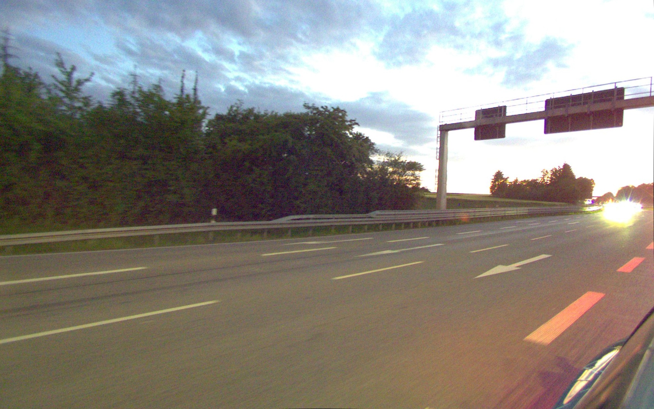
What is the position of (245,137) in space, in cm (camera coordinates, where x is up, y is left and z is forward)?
(386, 492, 2140)

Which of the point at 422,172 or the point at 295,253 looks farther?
the point at 422,172

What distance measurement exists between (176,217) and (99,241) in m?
4.09

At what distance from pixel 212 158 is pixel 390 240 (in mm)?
11394

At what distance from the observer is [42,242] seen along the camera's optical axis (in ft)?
34.5

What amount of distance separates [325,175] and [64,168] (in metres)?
13.5

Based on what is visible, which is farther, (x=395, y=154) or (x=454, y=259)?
(x=395, y=154)

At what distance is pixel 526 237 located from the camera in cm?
1505

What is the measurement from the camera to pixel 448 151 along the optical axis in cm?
2699

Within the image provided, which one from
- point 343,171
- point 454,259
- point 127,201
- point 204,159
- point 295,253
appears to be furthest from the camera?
point 343,171

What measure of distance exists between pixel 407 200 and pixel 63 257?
23070mm

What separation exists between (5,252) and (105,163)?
595 cm

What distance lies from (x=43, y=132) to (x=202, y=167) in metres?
6.51

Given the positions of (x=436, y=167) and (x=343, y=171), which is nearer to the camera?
(x=343, y=171)

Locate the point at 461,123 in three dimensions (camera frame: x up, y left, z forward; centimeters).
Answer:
(565, -1060, 2574)

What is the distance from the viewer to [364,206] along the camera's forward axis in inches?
975

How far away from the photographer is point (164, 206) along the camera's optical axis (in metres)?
16.0

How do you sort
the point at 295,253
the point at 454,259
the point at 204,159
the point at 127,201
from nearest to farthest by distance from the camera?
the point at 454,259, the point at 295,253, the point at 127,201, the point at 204,159

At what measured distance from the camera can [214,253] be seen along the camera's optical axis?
9843mm

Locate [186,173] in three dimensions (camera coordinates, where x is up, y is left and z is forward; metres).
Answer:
(1.32, 6.83, 16.97)

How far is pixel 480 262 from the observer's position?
8519mm

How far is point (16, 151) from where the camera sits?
14.3 m

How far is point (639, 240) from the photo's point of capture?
13974 millimetres
